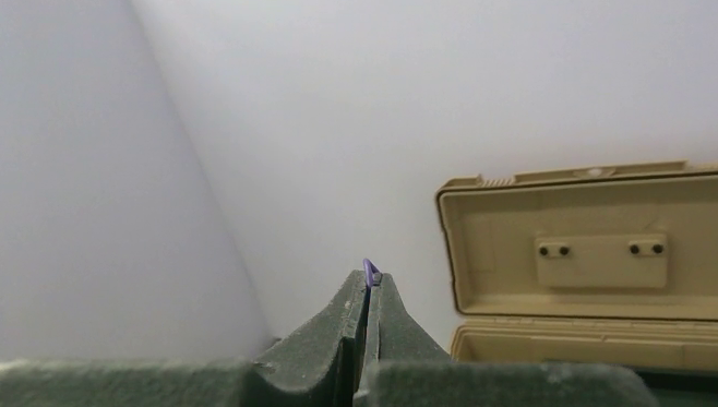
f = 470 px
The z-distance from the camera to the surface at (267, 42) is 80.1 centimeters.
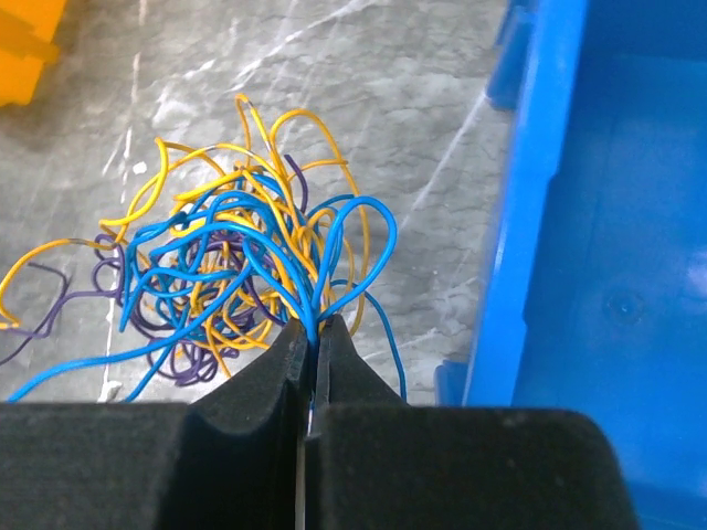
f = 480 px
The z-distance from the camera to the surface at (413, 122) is 23.3 centimeters.
